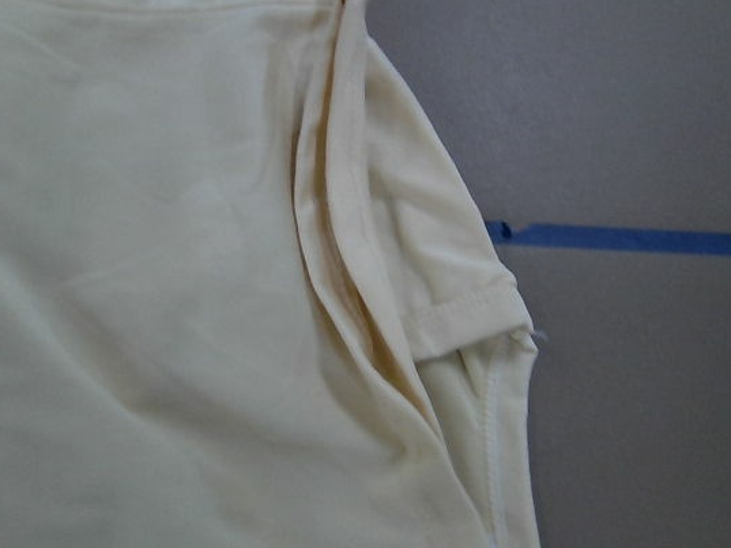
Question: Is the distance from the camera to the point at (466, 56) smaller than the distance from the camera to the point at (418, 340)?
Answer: no

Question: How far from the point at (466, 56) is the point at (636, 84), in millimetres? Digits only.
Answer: 78

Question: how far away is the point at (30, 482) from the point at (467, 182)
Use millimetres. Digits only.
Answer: 193

